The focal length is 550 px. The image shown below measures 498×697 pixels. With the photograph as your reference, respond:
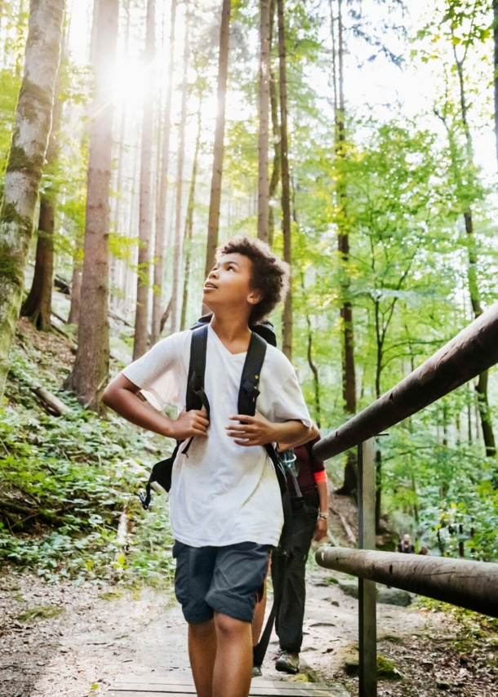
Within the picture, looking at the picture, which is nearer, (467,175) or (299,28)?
(467,175)

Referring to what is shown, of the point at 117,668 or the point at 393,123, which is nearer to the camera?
the point at 117,668

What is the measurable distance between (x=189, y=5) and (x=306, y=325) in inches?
469

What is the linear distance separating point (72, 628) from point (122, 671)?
999 mm

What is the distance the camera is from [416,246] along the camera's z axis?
40.7 feet

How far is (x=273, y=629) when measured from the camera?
18.1 feet

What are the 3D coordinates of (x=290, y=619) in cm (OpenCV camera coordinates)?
(28, 181, 370)

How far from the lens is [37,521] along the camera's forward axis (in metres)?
5.87

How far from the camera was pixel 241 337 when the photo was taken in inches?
90.2

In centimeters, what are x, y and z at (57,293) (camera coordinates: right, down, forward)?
(-770, -222, 2227)

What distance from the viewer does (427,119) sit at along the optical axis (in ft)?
45.8

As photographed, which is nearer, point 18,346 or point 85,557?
point 85,557

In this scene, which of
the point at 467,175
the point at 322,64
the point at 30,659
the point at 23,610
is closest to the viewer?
the point at 30,659

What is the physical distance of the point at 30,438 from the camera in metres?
7.29

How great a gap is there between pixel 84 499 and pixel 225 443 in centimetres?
512

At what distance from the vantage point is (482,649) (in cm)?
391

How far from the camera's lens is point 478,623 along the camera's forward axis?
4.48 m

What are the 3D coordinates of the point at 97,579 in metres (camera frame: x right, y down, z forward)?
(-1.49, 2.27, 5.46)

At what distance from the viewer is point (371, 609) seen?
256cm

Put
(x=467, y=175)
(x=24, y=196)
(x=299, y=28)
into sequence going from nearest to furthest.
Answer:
(x=24, y=196) < (x=467, y=175) < (x=299, y=28)

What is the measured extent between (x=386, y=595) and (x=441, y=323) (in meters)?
8.74

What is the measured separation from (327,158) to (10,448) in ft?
33.3

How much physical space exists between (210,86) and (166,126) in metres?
2.21
